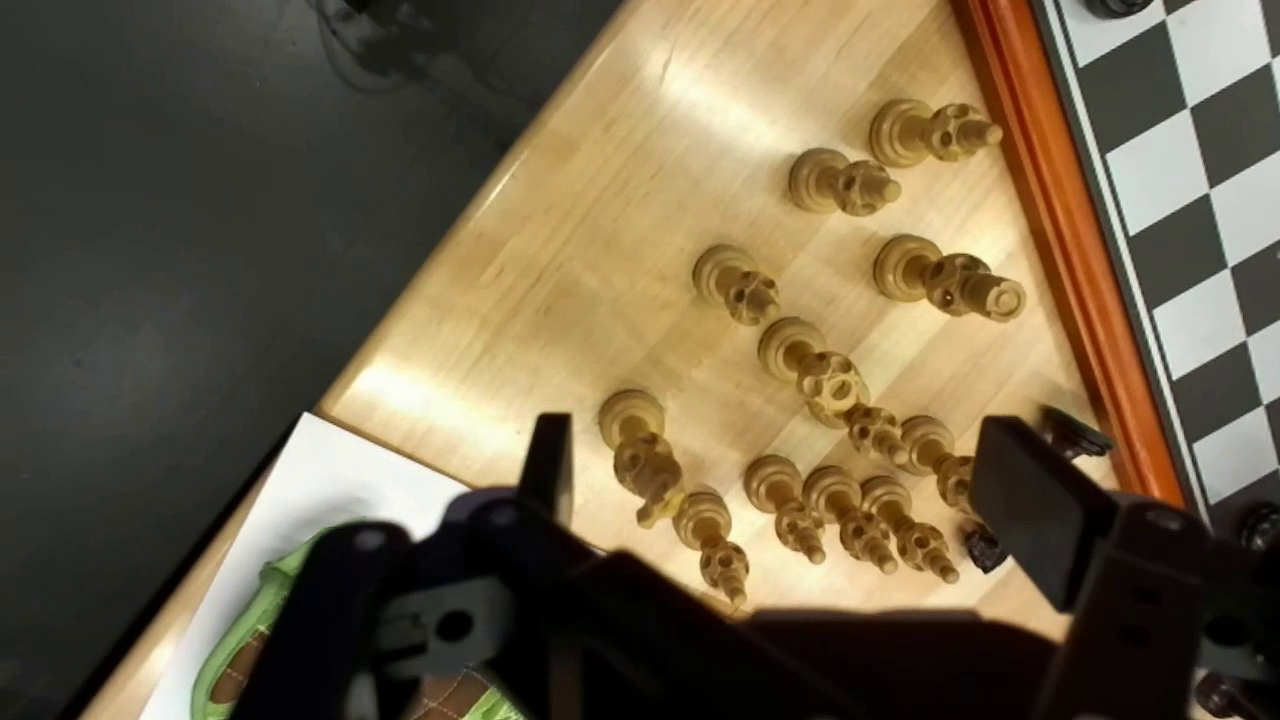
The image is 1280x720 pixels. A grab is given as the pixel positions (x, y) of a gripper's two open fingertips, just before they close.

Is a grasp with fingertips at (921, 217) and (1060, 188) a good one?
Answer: No

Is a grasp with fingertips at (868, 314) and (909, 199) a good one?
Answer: No

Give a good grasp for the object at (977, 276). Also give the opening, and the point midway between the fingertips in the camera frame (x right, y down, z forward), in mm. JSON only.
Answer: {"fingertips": [[929, 336], [981, 228]], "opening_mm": 46, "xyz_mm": [124, -31, 290]}

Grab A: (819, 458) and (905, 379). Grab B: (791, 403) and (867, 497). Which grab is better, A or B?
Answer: A

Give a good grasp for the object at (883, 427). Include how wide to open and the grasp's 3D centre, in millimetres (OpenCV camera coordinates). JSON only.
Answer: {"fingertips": [[823, 457], [910, 392]], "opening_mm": 46, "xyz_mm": [97, 28, 314]}

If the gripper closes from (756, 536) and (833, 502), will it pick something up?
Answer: Yes

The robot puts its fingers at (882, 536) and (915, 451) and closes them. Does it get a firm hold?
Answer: No

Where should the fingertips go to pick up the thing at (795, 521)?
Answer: [[752, 510], [837, 522]]

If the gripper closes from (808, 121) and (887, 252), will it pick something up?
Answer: Yes

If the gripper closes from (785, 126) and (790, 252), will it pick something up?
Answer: No

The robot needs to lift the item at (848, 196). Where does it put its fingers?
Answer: [[834, 245], [867, 128]]

